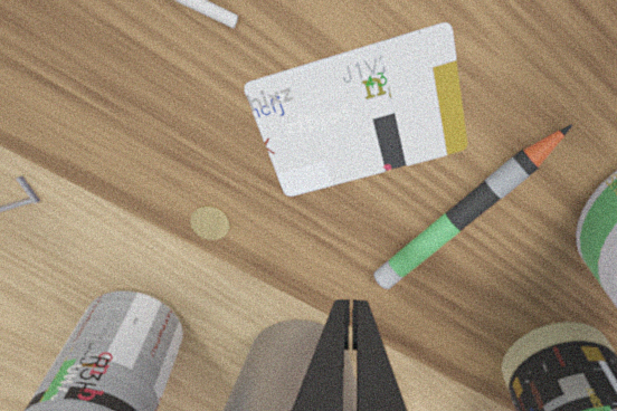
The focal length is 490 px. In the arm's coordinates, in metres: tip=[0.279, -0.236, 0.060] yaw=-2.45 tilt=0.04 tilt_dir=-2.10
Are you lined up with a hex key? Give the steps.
Hex key: at (15, 203)
Going straight down, the gripper lands at: (345, 178)
Error right in the picture ≈ -0.157 m
Error up in the picture ≈ -0.012 m
Picture right, in the arm's axes = (cos(yaw), sin(yaw)) = (cos(-2.45), sin(-2.45)) = (-0.770, -0.638)
Picture up, in the arm's axes = (-sin(yaw), cos(yaw)) = (0.638, -0.770)
Move = error right × picture right + error up × picture up = -0.157 × (-0.770, -0.638) + (-0.012) × (0.638, -0.770) = (0.113, 0.109) m
Goal = tip + move = (0.279, -0.236) + (0.113, 0.109) = (0.392, -0.127) m
Distance to move = √(0.113² + 0.109²) = 0.157 m
Lined up (within 0.02 m)? 0.157 ≥ 0.02, so no
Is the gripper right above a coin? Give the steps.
Coin: at (210, 222)
Going straight down, the gripper lands at: (345, 178)
Error right in the picture ≈ -0.065 m
Error up in the picture ≈ -0.022 m
Picture right, in the arm's axes = (cos(yaw), sin(yaw)) = (cos(-2.45), sin(-2.45)) = (-0.770, -0.638)
Picture up, in the arm's axes = (-sin(yaw), cos(yaw)) = (0.638, -0.770)
Move = error right × picture right + error up × picture up = -0.065 × (-0.770, -0.638) + (-0.022) × (0.638, -0.770) = (0.036, 0.058) m
Goal = tip + move = (0.279, -0.236) + (0.036, 0.058) = (0.315, -0.178) m
Distance to move = √(0.036² + 0.058²) = 0.068 m
Lined up (within 0.02 m)? 0.068 ≥ 0.02, so no
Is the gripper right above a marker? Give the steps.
Marker: at (467, 209)
Going straight down, the gripper lands at: (345, 178)
Error right in the picture ≈ 0.056 m
Error up in the picture ≈ -0.012 m
Picture right, in the arm's axes = (cos(yaw), sin(yaw)) = (cos(-2.45), sin(-2.45)) = (-0.770, -0.638)
Picture up, in the arm's axes = (-sin(yaw), cos(yaw)) = (0.638, -0.770)
Move = error right × picture right + error up × picture up = 0.056 × (-0.770, -0.638) + (-0.012) × (0.638, -0.770) = (-0.051, -0.026) m
Goal = tip + move = (0.279, -0.236) + (-0.051, -0.026) = (0.228, -0.262) m
Distance to move = √((-0.051)² + (-0.026)²) = 0.057 m
Lined up (within 0.02 m)? 0.057 ≥ 0.02, so no
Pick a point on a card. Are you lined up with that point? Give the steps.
Card: at (362, 111)
Going straight down, the gripper lands at: (345, 178)
Error right in the picture ≈ 0.007 m
Error up in the picture ≈ 0.030 m
Picture right, in the arm's axes = (cos(yaw), sin(yaw)) = (cos(-2.45), sin(-2.45)) = (-0.770, -0.638)
Picture up, in the arm's axes = (-sin(yaw), cos(yaw)) = (0.638, -0.770)
Move = error right × picture right + error up × picture up = 0.007 × (-0.770, -0.638) + 0.030 × (0.638, -0.770) = (0.014, -0.028) m
Goal = tip + move = (0.279, -0.236) + (0.014, -0.028) = (0.293, -0.264) m
Distance to move = √(0.014² + (-0.028)²) = 0.031 m
Lined up (within 0.02 m)? 0.031 ≥ 0.02, so no
